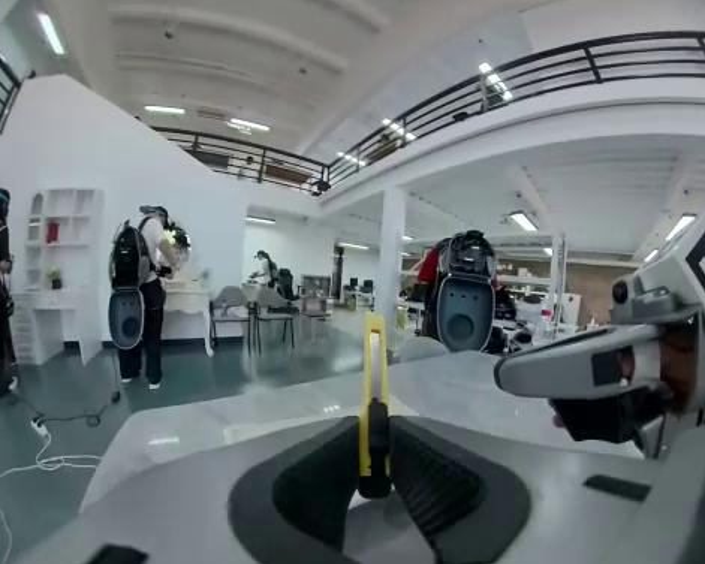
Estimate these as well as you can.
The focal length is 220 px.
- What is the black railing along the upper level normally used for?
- Keeping people from falling
- camera to the spot at (467, 211) distance pls
Reply in plain English.
- About 4.10 m from the camera.
- is the knife at (371, 391) closer than 0.072 m to the camera
Return a boolean.
- False
- What's the depth of the spot at (506, 175) in this frame? Reply in plain English.
- 2.40 m from the camera.
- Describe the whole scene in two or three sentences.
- A gripper with dark jaws holds a slim yellow and black object upright over a pale table in a large, bright white room. Several people stand in the background, some wearing bulky dark backpacks, near chairs and white furniture. An upper level with a black railing runs around the room.
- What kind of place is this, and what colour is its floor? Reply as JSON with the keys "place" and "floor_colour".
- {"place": "large indoor workspace", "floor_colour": "green"}
- Which object lies further away from the lens, the spot at (258, 371) or the spot at (166, 380)? Reply in plain English.
- The spot at (258, 371).
